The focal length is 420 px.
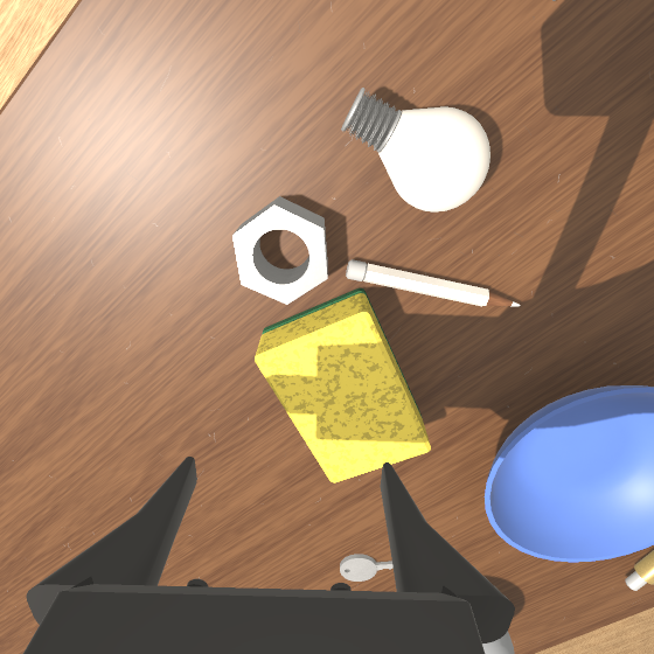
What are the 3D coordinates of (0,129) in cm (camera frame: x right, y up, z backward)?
(-13.8, 8.3, -17.9)

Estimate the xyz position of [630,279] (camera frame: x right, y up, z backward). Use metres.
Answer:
(0.148, 0.023, -0.207)

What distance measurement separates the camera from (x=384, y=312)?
216mm

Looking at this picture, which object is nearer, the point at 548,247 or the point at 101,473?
the point at 548,247

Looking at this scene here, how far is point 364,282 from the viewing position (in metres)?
0.208

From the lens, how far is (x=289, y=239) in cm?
19.9

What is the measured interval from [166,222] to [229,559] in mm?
242

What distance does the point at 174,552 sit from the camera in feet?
0.989

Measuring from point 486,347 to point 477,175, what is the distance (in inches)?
3.99

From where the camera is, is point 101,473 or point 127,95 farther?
point 101,473

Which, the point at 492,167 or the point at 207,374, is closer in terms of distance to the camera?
the point at 492,167

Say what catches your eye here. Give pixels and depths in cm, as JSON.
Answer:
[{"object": "nut", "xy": [271, 275], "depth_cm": 19.4}, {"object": "pencil", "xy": [424, 285], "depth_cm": 20.0}, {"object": "key", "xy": [361, 566], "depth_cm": 30.2}, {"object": "bulb", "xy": [424, 151], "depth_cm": 14.9}, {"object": "bowl", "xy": [578, 478], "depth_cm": 26.1}, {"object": "sponge", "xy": [342, 387], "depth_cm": 19.9}]

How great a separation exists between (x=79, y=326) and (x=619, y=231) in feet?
0.882

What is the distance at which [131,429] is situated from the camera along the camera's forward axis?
0.824 feet

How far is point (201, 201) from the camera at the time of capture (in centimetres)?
19.1

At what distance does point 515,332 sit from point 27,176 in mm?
243

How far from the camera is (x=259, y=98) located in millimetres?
173

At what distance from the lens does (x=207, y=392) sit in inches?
9.41
